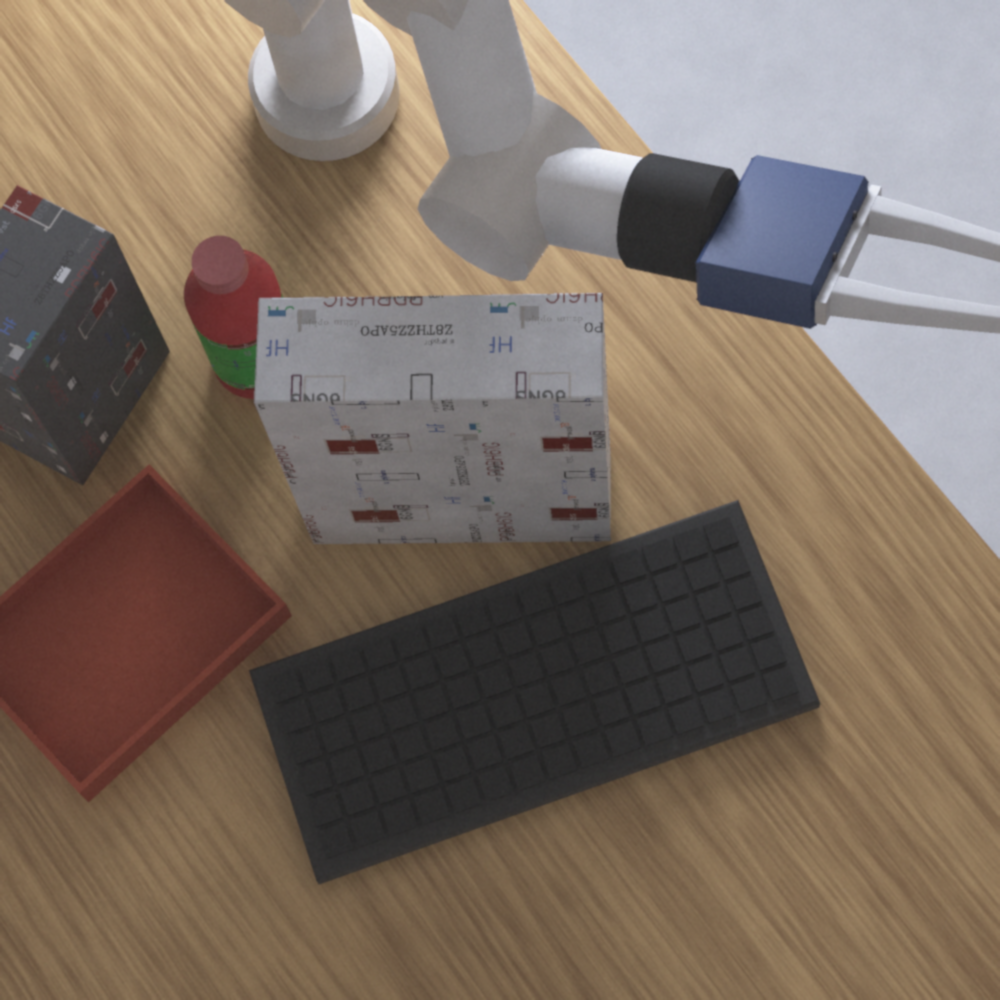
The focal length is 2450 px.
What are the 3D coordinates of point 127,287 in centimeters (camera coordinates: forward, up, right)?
(139.1, 12.0, -21.1)

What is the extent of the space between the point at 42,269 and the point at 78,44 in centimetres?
29.0

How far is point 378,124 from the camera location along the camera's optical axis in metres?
1.517

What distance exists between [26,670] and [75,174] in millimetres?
323

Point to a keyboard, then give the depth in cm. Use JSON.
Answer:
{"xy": [531, 691], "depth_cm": 139.5}

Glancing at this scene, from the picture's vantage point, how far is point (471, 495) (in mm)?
1365

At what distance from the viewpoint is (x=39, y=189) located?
153.8 centimetres

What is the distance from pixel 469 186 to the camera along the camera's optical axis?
1.263 m

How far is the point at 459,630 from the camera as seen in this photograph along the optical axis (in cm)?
141.3

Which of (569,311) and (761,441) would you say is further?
(761,441)

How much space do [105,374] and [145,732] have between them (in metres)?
0.208

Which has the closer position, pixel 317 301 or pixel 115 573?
pixel 317 301

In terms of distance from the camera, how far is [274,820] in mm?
1397

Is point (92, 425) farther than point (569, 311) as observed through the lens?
Yes

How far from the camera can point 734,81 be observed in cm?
259.2

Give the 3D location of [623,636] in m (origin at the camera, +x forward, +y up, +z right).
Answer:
(1.403, -0.078, 0.071)

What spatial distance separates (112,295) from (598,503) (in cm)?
29.7

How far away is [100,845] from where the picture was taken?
55.05 inches

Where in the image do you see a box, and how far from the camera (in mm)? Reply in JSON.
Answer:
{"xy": [439, 416], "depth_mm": 1250}
